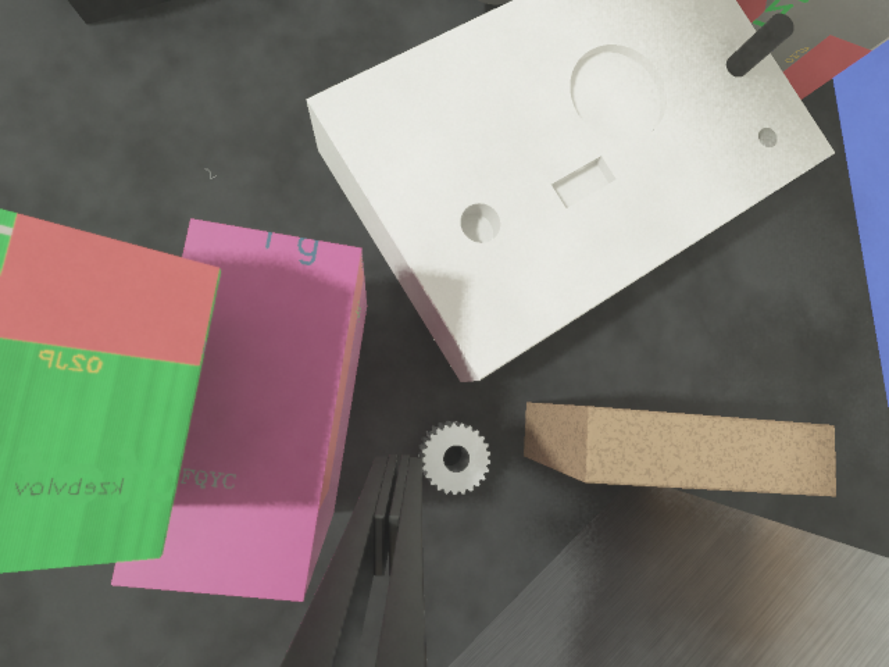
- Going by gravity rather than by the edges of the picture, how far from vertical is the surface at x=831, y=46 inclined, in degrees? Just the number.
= 0
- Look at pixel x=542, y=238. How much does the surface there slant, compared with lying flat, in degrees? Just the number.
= 0
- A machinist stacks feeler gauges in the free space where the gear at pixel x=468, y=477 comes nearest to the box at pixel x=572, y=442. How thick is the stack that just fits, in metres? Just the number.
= 0.019
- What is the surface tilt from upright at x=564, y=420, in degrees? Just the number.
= 0
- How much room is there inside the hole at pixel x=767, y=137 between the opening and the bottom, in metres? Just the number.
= 0.007
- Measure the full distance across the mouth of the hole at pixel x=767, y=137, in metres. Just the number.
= 0.009
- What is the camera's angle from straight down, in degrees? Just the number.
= 10
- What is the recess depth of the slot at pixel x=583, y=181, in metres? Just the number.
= 0.005
